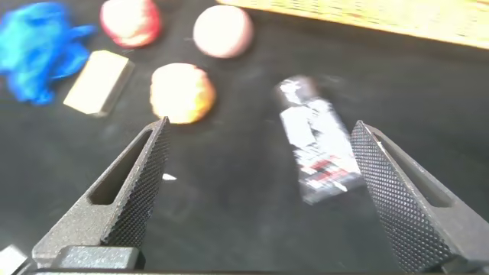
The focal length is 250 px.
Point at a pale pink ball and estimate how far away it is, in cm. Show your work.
Location: (223, 27)
Opposite edges: (193, 31), (252, 31)
Size in the image = 252 - 193 = 59 px
Actual size ~ 8.1 cm
Depth = focal length * actual size / size in the image = 250 * 8.1 / 59 = 34.3 cm
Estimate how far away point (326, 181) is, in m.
0.264
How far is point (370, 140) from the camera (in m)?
0.108
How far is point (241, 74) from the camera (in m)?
0.339
